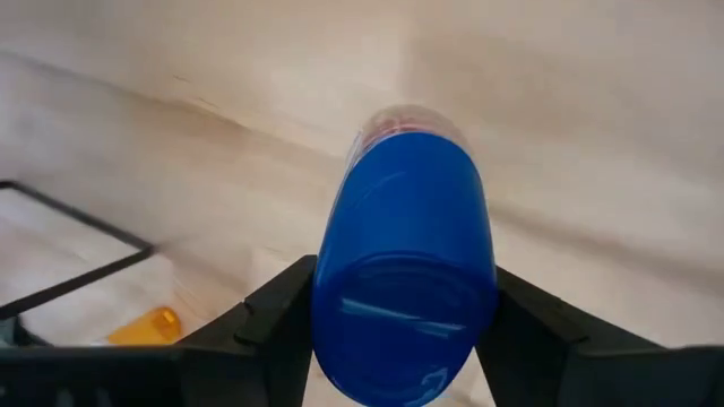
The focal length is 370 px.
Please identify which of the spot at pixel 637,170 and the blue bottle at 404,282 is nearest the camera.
the blue bottle at 404,282

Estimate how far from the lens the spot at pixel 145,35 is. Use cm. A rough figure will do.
29 cm

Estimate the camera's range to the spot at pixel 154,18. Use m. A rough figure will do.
0.28 m

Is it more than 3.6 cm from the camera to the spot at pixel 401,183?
yes

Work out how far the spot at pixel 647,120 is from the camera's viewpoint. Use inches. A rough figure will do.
7 in

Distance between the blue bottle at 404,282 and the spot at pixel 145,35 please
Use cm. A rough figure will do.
31 cm

